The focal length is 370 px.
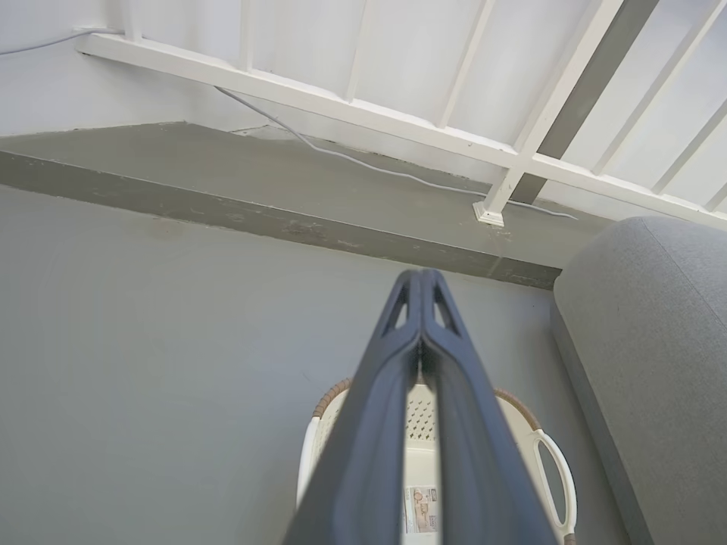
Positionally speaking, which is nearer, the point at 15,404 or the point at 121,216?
the point at 15,404

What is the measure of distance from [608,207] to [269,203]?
0.997m

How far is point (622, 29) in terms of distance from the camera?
0.720 metres

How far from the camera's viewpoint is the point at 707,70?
765 mm

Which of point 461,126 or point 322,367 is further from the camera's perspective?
point 461,126

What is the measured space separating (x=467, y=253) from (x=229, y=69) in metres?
0.580

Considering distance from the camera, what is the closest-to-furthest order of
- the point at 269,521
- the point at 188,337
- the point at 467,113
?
1. the point at 269,521
2. the point at 188,337
3. the point at 467,113

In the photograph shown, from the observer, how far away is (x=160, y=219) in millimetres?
741

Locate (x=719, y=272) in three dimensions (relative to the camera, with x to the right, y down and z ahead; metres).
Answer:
(0.492, 0.002, 0.445)

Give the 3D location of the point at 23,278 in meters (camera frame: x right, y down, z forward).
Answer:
(-0.512, 0.008, 0.596)

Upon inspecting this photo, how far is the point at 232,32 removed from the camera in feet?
2.595

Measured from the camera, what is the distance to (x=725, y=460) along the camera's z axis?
0.345 m

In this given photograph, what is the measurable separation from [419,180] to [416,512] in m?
0.706

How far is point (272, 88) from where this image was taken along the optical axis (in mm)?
690

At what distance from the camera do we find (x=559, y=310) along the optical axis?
2.177 ft

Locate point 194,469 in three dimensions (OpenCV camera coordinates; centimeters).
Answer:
(-20.4, 24.0, 47.4)

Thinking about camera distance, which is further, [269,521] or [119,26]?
[119,26]

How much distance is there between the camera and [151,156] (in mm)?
750

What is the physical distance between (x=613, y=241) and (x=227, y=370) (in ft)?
2.122

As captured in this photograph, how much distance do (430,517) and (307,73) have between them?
0.925 m

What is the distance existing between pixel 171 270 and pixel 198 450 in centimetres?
31.1

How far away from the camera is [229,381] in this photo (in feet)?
1.829

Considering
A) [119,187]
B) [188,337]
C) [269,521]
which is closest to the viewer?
[269,521]
